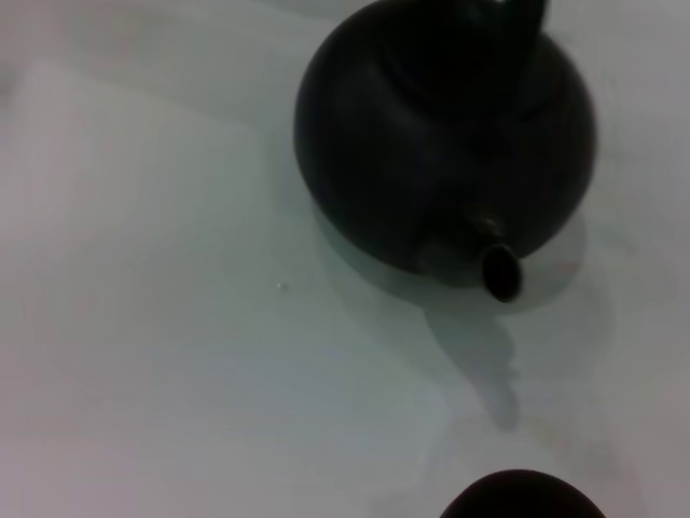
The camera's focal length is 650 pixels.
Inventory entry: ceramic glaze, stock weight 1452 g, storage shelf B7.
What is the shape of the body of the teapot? The body of the teapot is round.
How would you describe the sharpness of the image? Soft and slightly blurry
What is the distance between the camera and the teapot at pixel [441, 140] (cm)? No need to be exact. 23 centimeters.
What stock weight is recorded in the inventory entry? 1452 g
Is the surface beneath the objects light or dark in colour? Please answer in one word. Light
